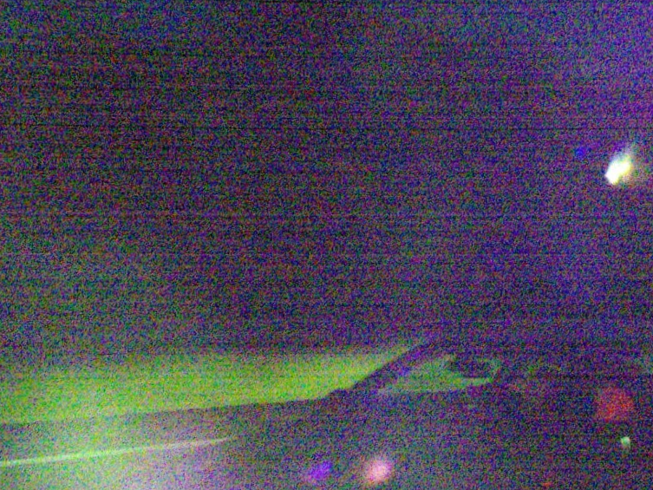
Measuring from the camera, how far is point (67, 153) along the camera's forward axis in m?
22.9

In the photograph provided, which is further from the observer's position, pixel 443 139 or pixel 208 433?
pixel 443 139

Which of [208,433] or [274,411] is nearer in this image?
[208,433]

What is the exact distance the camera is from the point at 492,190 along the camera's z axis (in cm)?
2873

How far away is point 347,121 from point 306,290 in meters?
5.07

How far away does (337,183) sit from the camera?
79.5ft

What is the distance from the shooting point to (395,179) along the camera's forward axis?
85.5 feet

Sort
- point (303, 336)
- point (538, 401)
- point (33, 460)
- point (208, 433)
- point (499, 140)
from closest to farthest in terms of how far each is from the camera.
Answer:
point (538, 401) → point (33, 460) → point (208, 433) → point (303, 336) → point (499, 140)

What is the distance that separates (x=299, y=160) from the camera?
25.3m

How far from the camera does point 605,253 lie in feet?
109

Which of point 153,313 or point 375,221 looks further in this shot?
point 375,221

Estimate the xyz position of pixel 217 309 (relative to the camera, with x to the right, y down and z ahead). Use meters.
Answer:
(-3.06, 1.78, 25.27)

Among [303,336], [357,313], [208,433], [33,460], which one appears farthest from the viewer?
[357,313]

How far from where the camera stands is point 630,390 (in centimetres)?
465

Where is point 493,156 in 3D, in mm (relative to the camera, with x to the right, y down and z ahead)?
(5607, -2868, 28536)

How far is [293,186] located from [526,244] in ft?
29.7

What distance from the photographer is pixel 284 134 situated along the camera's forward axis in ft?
81.4

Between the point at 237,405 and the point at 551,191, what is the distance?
19.9m

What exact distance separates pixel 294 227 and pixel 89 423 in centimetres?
1349

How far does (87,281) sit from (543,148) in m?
15.2

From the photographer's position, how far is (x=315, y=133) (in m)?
25.7

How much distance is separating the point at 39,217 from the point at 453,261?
40.1ft

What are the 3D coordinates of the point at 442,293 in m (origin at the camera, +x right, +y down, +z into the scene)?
(3.75, 1.48, 27.46)
